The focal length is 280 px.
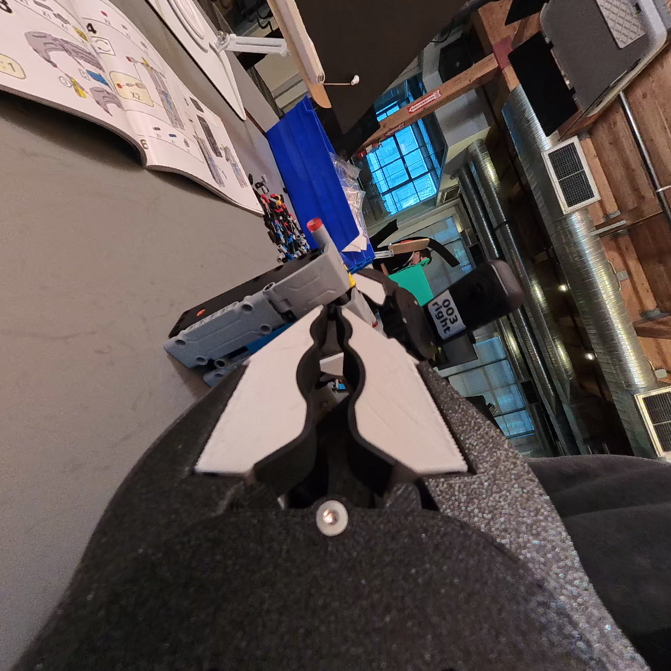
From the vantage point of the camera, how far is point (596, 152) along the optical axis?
335.0 centimetres

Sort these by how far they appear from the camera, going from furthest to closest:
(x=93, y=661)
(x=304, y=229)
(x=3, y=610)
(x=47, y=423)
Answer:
(x=304, y=229) → (x=47, y=423) → (x=3, y=610) → (x=93, y=661)

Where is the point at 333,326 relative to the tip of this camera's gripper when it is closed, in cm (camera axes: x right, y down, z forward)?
(-0.1, 0.9, 1.4)

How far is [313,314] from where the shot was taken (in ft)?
0.402

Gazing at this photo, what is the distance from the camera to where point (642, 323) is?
3322 millimetres

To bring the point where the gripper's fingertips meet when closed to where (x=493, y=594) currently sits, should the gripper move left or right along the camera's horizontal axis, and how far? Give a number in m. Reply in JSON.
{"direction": "right", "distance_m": 0.024}

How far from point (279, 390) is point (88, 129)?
0.705 ft

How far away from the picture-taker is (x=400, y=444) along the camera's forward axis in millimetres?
69

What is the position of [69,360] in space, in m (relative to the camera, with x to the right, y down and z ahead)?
(-0.115, 0.011, 0.121)

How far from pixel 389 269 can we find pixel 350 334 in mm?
2840

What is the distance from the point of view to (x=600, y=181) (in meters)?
3.394

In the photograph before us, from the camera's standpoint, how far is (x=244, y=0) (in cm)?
281.8

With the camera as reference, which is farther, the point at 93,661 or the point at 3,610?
the point at 3,610

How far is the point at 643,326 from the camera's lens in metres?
3.174

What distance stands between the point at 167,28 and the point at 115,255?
1.154ft

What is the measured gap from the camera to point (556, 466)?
0.299 metres

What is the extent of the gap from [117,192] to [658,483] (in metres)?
0.470

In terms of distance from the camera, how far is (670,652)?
0.487 feet

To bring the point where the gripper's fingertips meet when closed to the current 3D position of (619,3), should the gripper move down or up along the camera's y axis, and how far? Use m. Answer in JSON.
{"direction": "up", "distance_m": 0.547}

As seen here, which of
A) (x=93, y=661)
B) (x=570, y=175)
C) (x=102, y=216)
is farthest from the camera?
(x=570, y=175)

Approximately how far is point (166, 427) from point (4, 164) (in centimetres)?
14.0

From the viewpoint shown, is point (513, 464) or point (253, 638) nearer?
point (253, 638)

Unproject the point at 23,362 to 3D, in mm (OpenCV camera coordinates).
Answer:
(-119, 10, 107)

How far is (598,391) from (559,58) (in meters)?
5.586

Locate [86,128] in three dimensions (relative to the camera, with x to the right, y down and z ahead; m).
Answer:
(-0.152, -0.126, 0.172)

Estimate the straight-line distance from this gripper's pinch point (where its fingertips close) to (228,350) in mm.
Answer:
69
